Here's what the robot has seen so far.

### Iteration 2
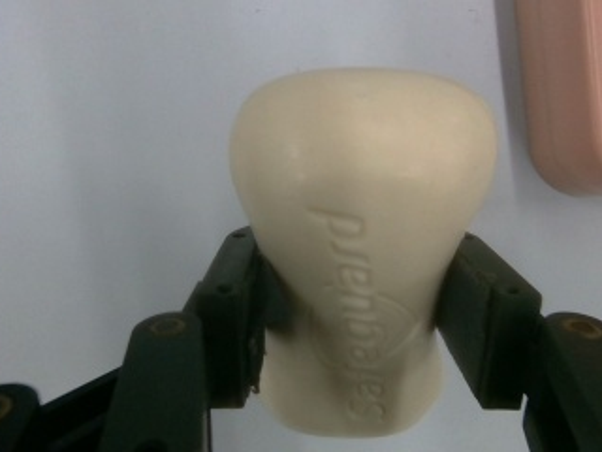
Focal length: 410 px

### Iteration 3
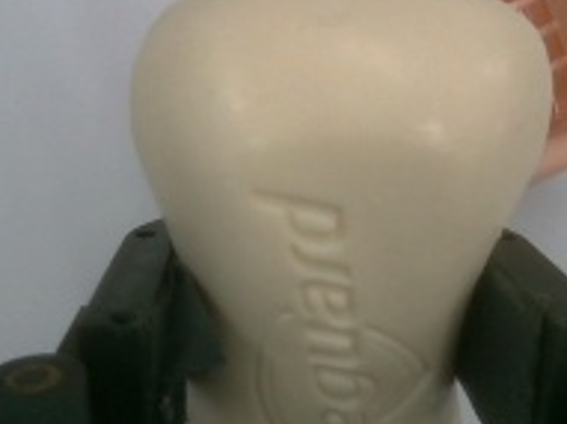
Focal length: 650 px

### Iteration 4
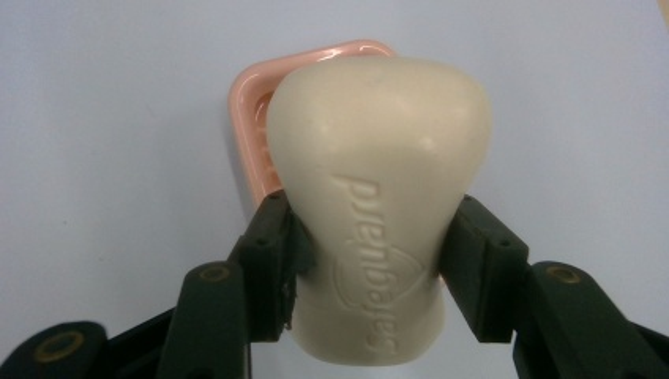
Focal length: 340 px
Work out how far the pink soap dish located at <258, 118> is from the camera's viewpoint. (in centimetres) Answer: 15.9cm
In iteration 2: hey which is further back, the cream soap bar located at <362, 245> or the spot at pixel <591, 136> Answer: The spot at pixel <591, 136>
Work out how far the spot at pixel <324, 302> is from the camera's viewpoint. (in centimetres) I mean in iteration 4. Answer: 9.0cm
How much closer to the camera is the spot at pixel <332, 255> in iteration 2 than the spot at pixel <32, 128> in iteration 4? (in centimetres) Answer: 9.0cm
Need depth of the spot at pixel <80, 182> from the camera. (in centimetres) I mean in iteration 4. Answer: 17.1cm
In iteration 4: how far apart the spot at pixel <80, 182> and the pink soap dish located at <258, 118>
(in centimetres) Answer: 9.7cm
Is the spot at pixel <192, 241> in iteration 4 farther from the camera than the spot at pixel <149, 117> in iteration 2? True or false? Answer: True
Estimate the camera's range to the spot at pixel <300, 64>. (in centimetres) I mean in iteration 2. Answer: 14.6cm
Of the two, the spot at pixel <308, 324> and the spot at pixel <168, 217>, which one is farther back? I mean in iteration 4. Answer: The spot at pixel <168, 217>
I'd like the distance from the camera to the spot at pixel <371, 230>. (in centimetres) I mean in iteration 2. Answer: 7.6cm
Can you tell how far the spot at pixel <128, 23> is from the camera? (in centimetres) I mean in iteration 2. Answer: 14.4cm
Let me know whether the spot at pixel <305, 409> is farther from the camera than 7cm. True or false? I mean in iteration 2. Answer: True
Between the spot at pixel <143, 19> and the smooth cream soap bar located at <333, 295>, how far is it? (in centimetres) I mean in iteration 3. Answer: 12.8cm
